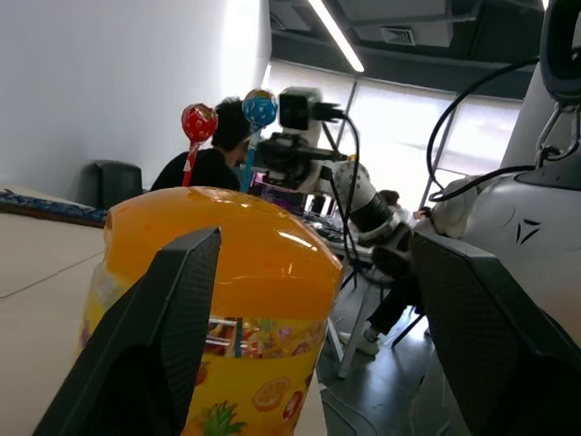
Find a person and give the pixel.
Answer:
[211,163]

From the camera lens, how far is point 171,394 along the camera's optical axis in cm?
6.3

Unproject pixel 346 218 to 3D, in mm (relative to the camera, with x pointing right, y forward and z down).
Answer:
(76, 490, -1)

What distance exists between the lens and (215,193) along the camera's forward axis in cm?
19.1

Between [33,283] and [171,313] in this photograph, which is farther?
[33,283]

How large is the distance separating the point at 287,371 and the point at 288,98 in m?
0.333

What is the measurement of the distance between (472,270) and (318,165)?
0.387m

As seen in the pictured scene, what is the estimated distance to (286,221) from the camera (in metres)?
0.183

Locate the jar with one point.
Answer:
(218, 300)

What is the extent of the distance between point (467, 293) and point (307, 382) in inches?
5.13

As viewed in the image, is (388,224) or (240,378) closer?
(240,378)

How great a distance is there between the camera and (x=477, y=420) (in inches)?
2.73

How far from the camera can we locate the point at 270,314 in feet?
0.488

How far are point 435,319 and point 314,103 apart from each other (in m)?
0.367

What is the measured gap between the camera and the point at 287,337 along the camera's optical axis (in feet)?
0.509

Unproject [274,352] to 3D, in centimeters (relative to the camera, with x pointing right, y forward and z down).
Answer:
(-0.7, 15.3, 5.7)

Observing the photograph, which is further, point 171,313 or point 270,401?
point 270,401

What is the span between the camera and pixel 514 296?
6.6 centimetres

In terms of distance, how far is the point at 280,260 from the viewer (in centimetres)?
15.4
